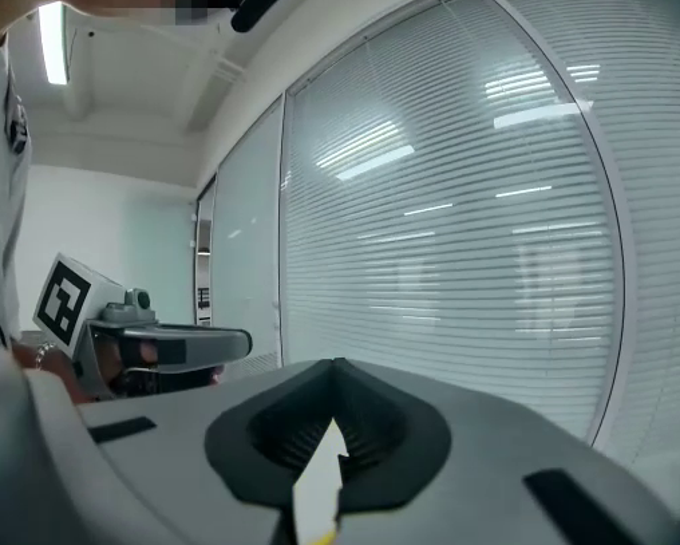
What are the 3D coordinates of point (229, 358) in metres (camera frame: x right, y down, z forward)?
(-0.087, 0.069, 0.142)

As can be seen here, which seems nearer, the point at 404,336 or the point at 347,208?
the point at 404,336

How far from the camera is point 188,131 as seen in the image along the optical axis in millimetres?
1993

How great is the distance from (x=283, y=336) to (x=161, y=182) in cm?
269.6

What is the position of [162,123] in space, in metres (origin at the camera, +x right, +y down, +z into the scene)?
(-2.439, -2.019, 1.781)

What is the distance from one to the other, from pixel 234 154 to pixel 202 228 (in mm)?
1252

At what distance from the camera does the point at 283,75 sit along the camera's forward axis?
2.990ft

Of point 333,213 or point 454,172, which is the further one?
point 333,213

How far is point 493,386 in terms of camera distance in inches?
14.82

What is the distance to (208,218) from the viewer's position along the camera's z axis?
211.1 centimetres

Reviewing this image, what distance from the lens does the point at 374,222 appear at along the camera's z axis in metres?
0.583

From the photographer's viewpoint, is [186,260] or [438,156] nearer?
[438,156]

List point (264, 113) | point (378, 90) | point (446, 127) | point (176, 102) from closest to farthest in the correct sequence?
point (446, 127) < point (378, 90) < point (264, 113) < point (176, 102)

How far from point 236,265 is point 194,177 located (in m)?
2.072

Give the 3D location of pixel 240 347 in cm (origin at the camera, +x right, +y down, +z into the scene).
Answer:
(-8.1, 6.2, 15.0)

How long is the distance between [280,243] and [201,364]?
0.793m

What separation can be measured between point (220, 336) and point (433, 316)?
47.2cm

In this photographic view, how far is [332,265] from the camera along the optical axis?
686 millimetres

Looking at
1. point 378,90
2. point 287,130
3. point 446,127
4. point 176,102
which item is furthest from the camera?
point 176,102

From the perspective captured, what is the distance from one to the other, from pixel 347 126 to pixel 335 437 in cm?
103.7

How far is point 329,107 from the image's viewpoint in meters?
0.694

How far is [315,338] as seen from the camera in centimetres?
74.2

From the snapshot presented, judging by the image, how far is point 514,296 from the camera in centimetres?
35.9
